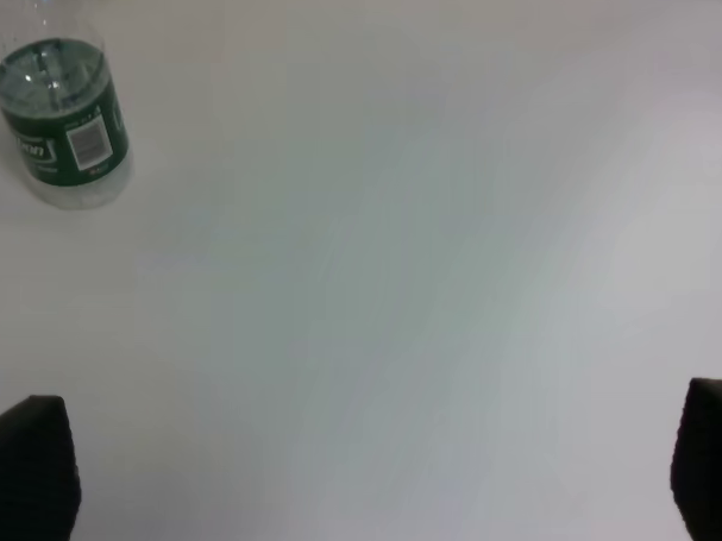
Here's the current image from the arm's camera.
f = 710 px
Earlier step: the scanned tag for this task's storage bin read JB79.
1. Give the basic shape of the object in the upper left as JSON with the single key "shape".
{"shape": "cylindrical"}
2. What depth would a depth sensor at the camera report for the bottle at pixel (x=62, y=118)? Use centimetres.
Along the camera's viewing axis, the bottle at pixel (x=62, y=118) is 36.3 centimeters out.
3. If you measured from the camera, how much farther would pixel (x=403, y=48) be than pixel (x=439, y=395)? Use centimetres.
The front-to-back separation from pixel (x=439, y=395) back to pixel (x=403, y=48) is 16.3 centimeters.
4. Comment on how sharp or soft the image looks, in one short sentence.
The image looks somewhat soft and slightly blurry.
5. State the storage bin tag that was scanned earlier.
The tag was JB79.
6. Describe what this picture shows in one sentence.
A clear bottle with a green label stands at the upper left of a mostly empty, pale surface, with black gripper fingers at the lower left and right edges.
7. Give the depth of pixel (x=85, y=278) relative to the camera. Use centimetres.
Judging by eye, pixel (x=85, y=278) is 38.8 centimeters from the camera.
